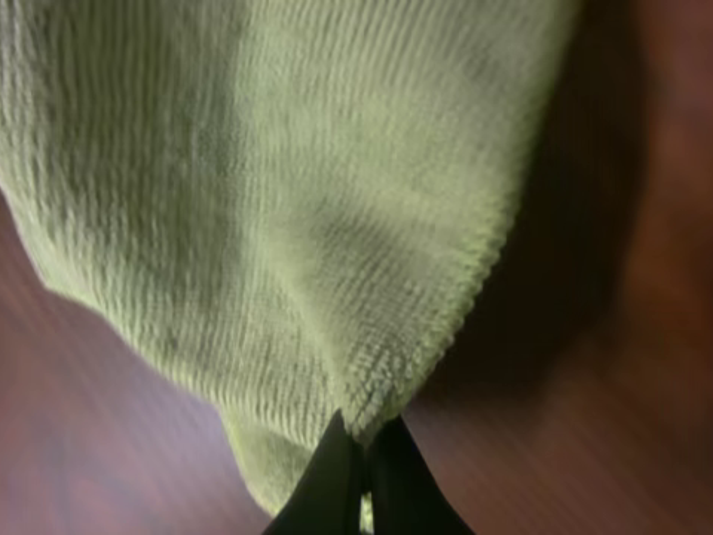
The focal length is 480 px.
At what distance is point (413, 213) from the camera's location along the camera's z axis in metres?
0.12

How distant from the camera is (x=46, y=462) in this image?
222 mm

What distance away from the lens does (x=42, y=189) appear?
5.37 inches

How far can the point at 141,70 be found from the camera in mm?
132

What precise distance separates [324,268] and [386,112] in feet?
0.14

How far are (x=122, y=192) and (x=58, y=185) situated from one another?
0.02 metres

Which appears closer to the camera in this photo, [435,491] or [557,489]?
[435,491]

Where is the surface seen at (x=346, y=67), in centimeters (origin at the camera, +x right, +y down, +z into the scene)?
(-0.2, -5.1, 12.2)

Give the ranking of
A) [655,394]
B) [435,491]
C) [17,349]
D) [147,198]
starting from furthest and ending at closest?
[17,349] > [147,198] > [655,394] > [435,491]

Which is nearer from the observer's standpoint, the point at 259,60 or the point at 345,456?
the point at 345,456

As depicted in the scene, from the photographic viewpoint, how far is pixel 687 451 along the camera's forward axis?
11.7 centimetres

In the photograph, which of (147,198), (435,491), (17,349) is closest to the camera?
(435,491)

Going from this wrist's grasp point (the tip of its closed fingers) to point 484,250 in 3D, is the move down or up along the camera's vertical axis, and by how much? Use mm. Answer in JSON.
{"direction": "up", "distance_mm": 39}

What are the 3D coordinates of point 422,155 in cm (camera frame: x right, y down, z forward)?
(1.7, -2.8, 12.1)

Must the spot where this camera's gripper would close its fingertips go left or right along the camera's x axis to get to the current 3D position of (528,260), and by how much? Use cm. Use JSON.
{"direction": "right", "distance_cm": 4.3}

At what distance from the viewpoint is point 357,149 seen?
0.415ft

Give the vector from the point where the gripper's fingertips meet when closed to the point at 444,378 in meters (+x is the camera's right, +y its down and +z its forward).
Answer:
(0.025, -0.003, 0.042)

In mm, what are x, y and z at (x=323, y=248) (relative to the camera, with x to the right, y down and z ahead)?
(-9, -5, 132)

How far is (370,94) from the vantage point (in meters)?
0.12

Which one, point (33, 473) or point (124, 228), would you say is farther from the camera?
point (33, 473)

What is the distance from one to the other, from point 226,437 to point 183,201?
0.283ft

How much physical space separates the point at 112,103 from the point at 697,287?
6.16 inches

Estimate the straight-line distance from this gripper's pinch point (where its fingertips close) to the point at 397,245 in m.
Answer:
0.05

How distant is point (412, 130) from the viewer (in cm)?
12.0

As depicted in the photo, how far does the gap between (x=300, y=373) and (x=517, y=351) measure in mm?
61

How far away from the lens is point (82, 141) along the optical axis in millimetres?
134

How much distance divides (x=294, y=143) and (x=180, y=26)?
0.04 metres
